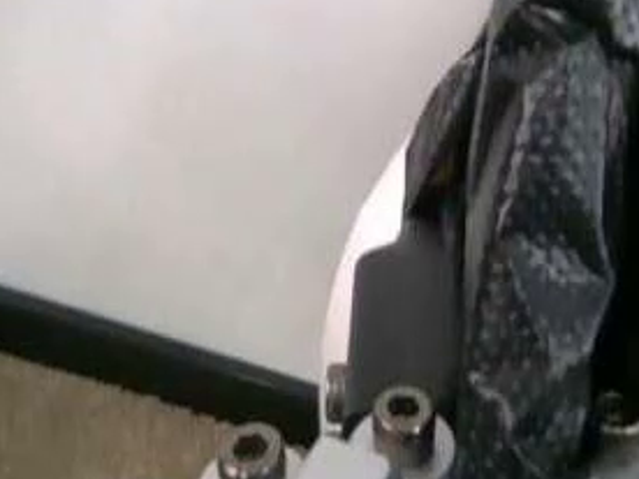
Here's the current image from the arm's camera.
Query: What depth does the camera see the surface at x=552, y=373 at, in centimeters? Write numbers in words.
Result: Nine centimetres
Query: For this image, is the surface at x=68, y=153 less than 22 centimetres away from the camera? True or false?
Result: False
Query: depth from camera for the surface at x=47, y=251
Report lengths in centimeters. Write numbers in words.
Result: Fifty-five centimetres
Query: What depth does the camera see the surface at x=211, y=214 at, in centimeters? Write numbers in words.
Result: Fifty-one centimetres
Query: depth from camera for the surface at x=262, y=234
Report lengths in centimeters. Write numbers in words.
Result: Fifty-two centimetres
